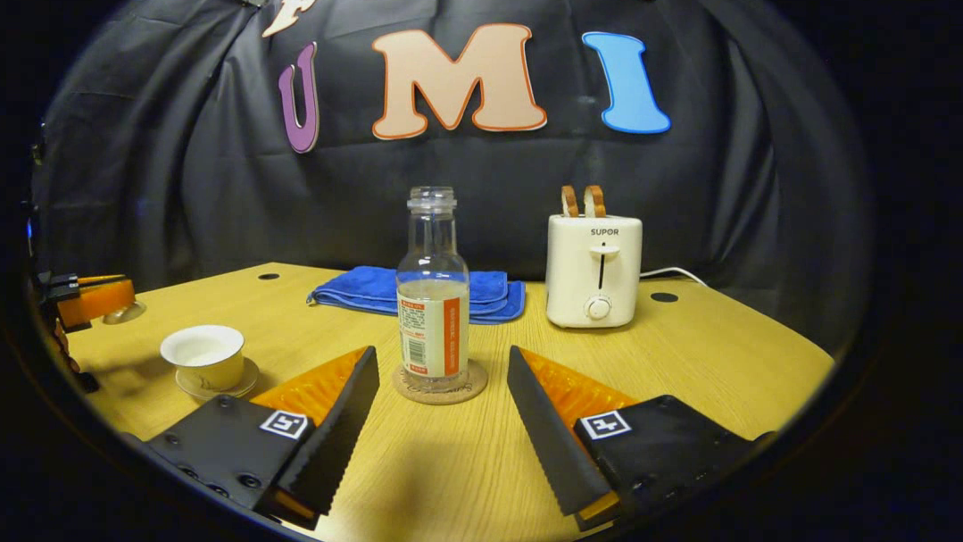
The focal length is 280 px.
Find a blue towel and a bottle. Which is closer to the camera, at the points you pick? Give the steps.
Blue towel: pixel (363, 290), depth ~ 48.2 cm
Bottle: pixel (431, 270), depth ~ 20.6 cm
Compare the depths: 20.6 < 48.2
Closer to the camera: bottle
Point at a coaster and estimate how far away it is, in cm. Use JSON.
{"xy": [459, 395], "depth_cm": 20.9}
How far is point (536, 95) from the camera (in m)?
0.495
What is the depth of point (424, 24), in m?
0.519
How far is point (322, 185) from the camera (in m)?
0.645
